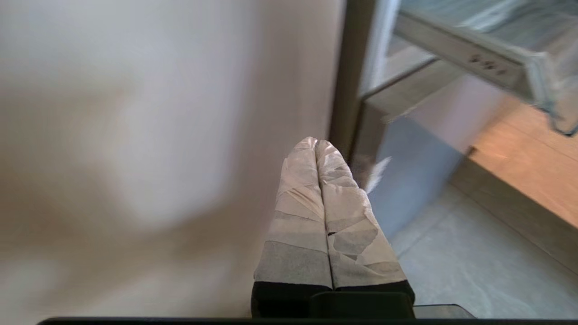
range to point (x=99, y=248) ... 284 mm
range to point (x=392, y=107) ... 407 mm
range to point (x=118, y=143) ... 231 mm
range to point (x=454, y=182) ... 1270 mm
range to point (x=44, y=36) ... 166 mm
